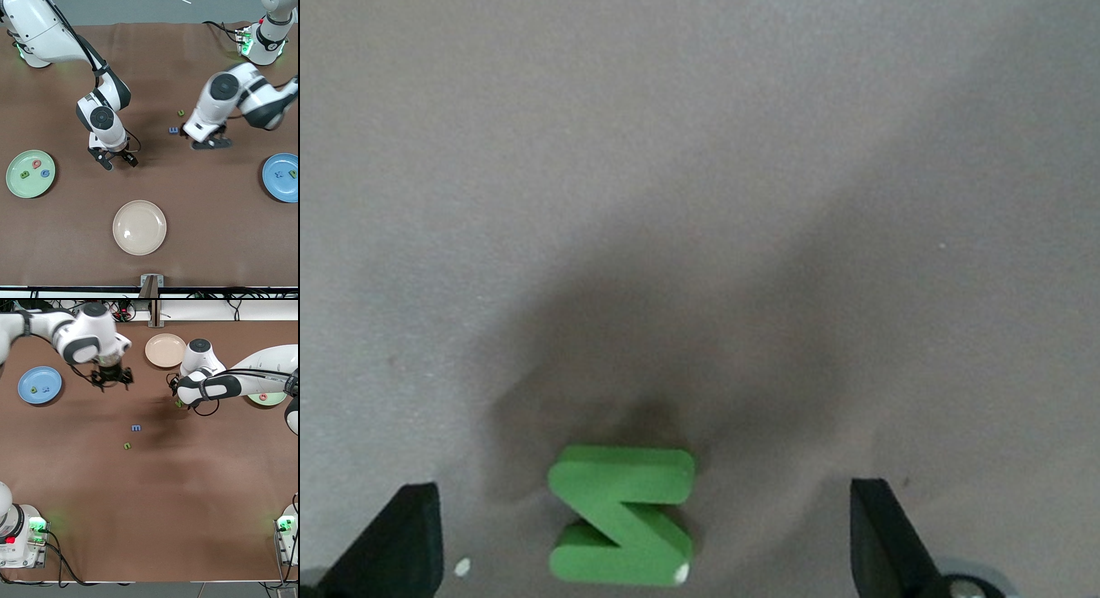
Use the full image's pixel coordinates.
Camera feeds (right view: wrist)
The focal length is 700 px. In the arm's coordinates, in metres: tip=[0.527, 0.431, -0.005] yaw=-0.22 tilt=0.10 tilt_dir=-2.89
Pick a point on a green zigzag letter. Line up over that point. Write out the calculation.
Green zigzag letter: at (623, 517)
Spot straight below the gripper: (645, 494)
Error right in the image ~ -0.004 m
Error up in the image ~ -0.002 m
Image right, in the arm's axes = (cos(yaw), sin(yaw)) = (cos(-0.22), sin(-0.22)) = (0.976, -0.218)
Image up, in the arm's axes = (-sin(yaw), cos(yaw)) = (0.218, 0.976)
Move = error right * image right + error up * image up = -0.004 * (0.976, -0.218) + (-0.002) * (0.218, 0.976) = (-0.004, -0.001) m
New position = tip + move = (0.527, 0.431) + (-0.004, -0.001) = (0.523, 0.430) m
Length of the move = sqrt((-0.004)**2 + (-0.001)**2) = 0.004 m
Lined up before moving (within 0.02 m)? 0.004 < 0.02, so yes
